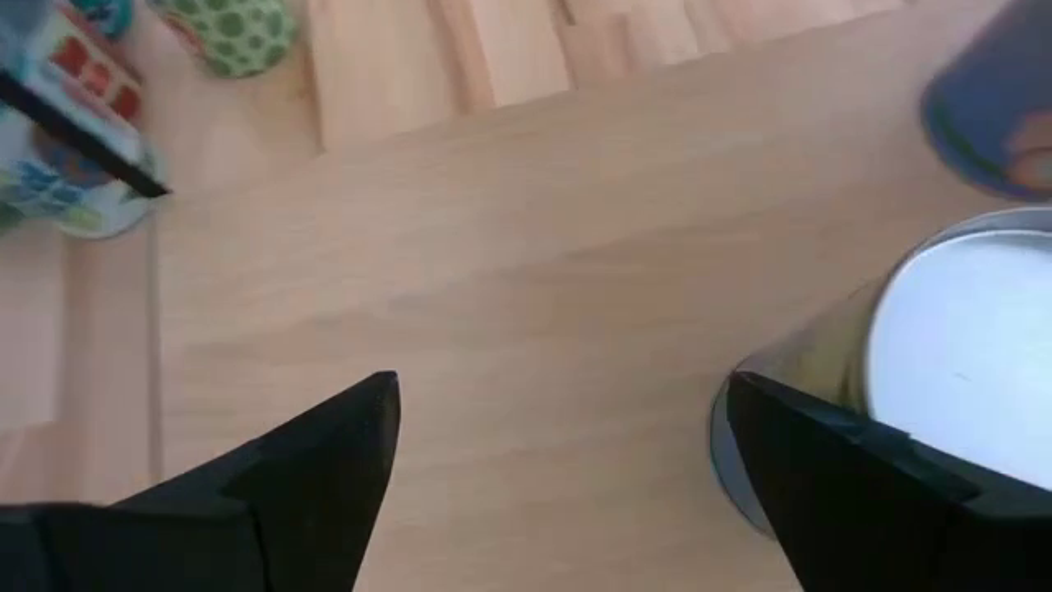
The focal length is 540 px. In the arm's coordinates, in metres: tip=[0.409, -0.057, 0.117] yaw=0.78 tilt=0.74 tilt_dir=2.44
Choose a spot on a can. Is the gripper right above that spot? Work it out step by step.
Can: at (926, 354)
Spot straight below the gripper: (571, 438)
Gap right in the picture ≈ 0.061 m
Gap up in the picture ≈ 0.002 m
Picture right, in the arm's axes = (cos(yaw), sin(yaw)) = (cos(0.78), sin(0.78)) = (0.711, 0.703)
Picture up, in the arm's axes = (-sin(yaw), cos(yaw)) = (-0.703, 0.711)
Move = gap right × picture right + gap up × picture up = 0.061 × (0.711, 0.703) + 0.002 × (-0.703, 0.711) = (0.042, 0.044) m
Target = tip + move = (0.409, -0.057) + (0.042, 0.044) = (0.451, -0.013) m
Length of the move = √(0.042² + 0.044²) = 0.061 m
Lined up (within 0.02 m)? 0.061 ≥ 0.02, so no
